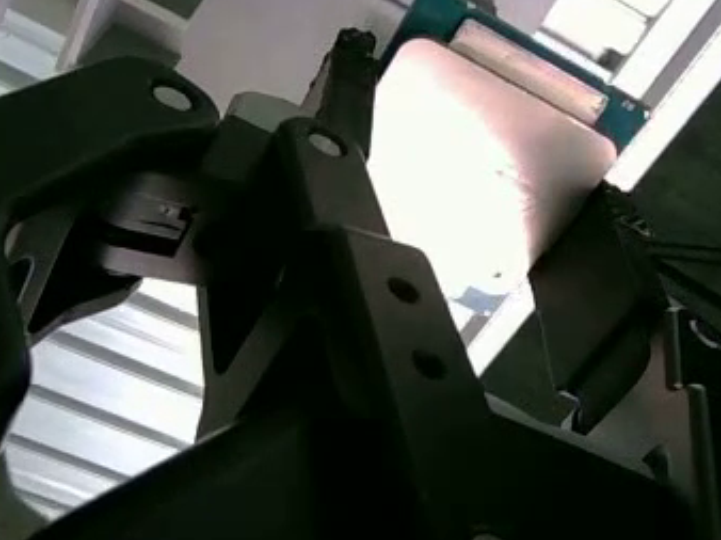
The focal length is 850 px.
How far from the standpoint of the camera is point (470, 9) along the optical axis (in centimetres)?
13.0

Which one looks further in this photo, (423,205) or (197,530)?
(423,205)

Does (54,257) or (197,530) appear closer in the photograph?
(197,530)

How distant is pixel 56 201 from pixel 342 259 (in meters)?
0.029

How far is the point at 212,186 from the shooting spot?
0.338ft

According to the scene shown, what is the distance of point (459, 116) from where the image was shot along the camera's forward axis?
0.445 feet

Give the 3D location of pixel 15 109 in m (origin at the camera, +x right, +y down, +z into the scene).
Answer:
(-0.036, -0.017, 0.091)

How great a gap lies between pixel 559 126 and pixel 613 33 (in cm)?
18.9

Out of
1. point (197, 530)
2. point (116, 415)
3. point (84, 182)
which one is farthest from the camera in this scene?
point (116, 415)

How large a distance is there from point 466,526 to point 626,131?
0.300ft

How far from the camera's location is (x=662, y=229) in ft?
4.315

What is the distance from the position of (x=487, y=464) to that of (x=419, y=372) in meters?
0.010

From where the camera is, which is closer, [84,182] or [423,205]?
[84,182]

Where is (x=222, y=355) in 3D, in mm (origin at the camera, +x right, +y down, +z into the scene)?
(-17, 10, 105)

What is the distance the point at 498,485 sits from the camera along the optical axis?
7.0cm

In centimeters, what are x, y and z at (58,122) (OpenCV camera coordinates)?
(-3.2, -1.6, 9.2)

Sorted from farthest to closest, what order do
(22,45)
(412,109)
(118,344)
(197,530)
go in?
(118,344) > (22,45) > (412,109) > (197,530)

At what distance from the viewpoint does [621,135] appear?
138 mm

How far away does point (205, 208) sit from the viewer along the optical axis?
0.105 metres

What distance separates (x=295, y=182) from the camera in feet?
0.320

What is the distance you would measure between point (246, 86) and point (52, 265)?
233 mm

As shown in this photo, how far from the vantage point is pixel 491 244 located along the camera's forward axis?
0.495 feet

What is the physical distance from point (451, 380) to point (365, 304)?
0.035ft
